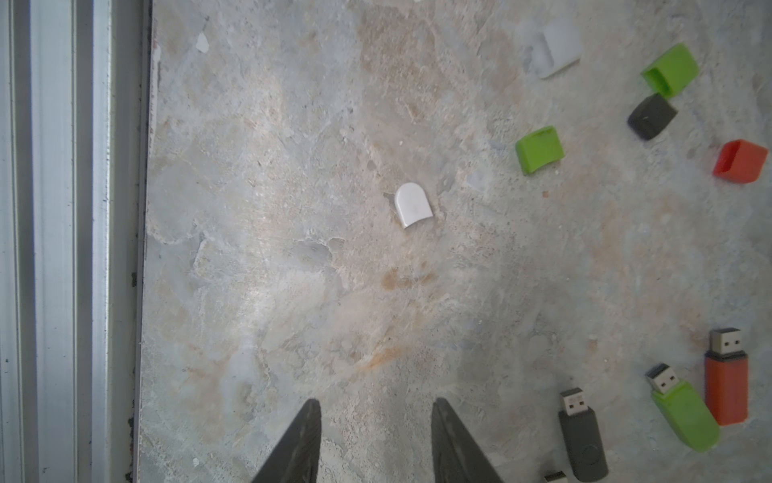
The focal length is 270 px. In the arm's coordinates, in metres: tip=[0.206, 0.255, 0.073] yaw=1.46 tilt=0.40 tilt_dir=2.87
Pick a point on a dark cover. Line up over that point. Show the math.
Dark cover: pixel (651, 115)
Going straight down, the gripper lands at: (368, 341)
Offset right in the picture ~ 0.147 m
Offset up in the picture ~ 0.117 m
Picture right, in the arm's axes = (cos(yaw), sin(yaw)) = (cos(1.46), sin(1.46)) = (0.111, 0.994)
Picture up, in the arm's axes = (-sin(yaw), cos(yaw)) = (-0.994, 0.111)
Move = offset right * picture right + offset up * picture up = 0.147 * (0.111, 0.994) + 0.117 * (-0.994, 0.111) = (-0.100, 0.159) m
Goal = tip + move = (0.206, 0.255) + (-0.100, 0.159) = (0.106, 0.414) m
Distance to move = sqrt((-0.100)**2 + 0.159**2) = 0.188 m
Lined up before moving (within 0.02 m)? 0.188 >= 0.02, so no
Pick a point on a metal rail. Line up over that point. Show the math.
Metal rail: pixel (63, 250)
Going straight down, the gripper lands at: (368, 341)
Offset right in the picture ~ -0.165 m
Offset up in the picture ~ 0.048 m
Picture right, in the arm's axes = (cos(yaw), sin(yaw)) = (cos(1.46), sin(1.46)) = (0.111, 0.994)
Picture up, in the arm's axes = (-sin(yaw), cos(yaw)) = (-0.994, 0.111)
Move = offset right * picture right + offset up * picture up = -0.165 * (0.111, 0.994) + 0.048 * (-0.994, 0.111) = (-0.066, -0.159) m
Goal = tip + move = (0.206, 0.255) + (-0.066, -0.159) = (0.140, 0.096) m
Distance to move = sqrt((-0.066)**2 + (-0.159)**2) = 0.172 m
Lined up before moving (within 0.02 m)? 0.172 >= 0.02, so no
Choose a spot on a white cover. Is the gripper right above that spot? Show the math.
White cover: pixel (412, 205)
Going straight down, the gripper lands at: (368, 341)
Offset right in the picture ~ 0.022 m
Offset up in the picture ~ 0.072 m
Picture right, in the arm's axes = (cos(yaw), sin(yaw)) = (cos(1.46), sin(1.46)) = (0.111, 0.994)
Picture up, in the arm's axes = (-sin(yaw), cos(yaw)) = (-0.994, 0.111)
Move = offset right * picture right + offset up * picture up = 0.022 * (0.111, 0.994) + 0.072 * (-0.994, 0.111) = (-0.069, 0.030) m
Goal = tip + move = (0.206, 0.255) + (-0.069, 0.030) = (0.137, 0.285) m
Distance to move = sqrt((-0.069)**2 + 0.030**2) = 0.075 m
Lined up (within 0.02 m)? 0.075 >= 0.02, so no
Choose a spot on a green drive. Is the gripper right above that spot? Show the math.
Green drive: pixel (683, 411)
Going straight down, the gripper lands at: (368, 341)
Offset right in the picture ~ 0.184 m
Offset up in the picture ~ -0.036 m
Picture right, in the arm's axes = (cos(yaw), sin(yaw)) = (cos(1.46), sin(1.46)) = (0.111, 0.994)
Picture up, in the arm's axes = (-sin(yaw), cos(yaw)) = (-0.994, 0.111)
Move = offset right * picture right + offset up * picture up = 0.184 * (0.111, 0.994) + (-0.036) * (-0.994, 0.111) = (0.056, 0.179) m
Goal = tip + move = (0.206, 0.255) + (0.056, 0.179) = (0.262, 0.434) m
Distance to move = sqrt(0.056**2 + 0.179**2) = 0.188 m
Lined up (within 0.02 m)? 0.188 >= 0.02, so no
